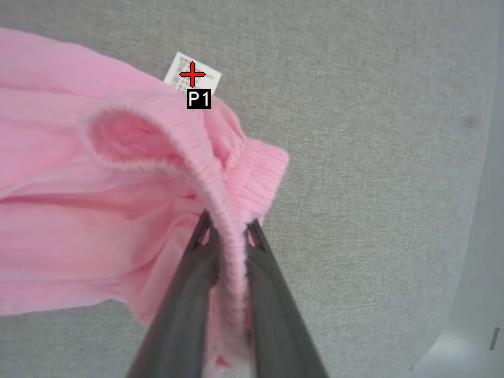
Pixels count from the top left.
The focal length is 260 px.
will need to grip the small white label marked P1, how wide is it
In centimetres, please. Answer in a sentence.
The width across the small white label marked P1 works out to 1.8 centimeters.

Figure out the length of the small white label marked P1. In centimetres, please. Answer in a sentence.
End to end, the small white label marked P1 spans about 2.7 centimeters.

